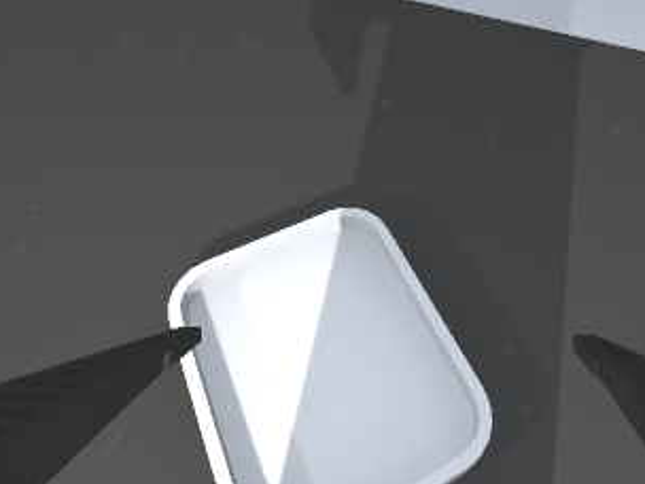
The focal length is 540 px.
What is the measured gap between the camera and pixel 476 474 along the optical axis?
0.843 ft

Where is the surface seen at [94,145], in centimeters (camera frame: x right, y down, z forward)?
(-14.5, -6.8, 38.1)

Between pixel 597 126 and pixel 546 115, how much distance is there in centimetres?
3.7

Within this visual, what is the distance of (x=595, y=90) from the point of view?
0.37 metres

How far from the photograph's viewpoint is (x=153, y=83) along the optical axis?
1.339ft

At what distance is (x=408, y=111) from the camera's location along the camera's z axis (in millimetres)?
375

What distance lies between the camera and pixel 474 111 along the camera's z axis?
1.214 feet

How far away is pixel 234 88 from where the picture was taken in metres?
0.40

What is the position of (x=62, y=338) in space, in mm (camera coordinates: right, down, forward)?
(-127, 44, 313)

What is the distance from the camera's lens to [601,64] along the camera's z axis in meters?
0.39

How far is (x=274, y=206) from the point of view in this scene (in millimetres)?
343

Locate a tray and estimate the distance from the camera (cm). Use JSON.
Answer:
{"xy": [325, 383], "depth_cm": 28.3}
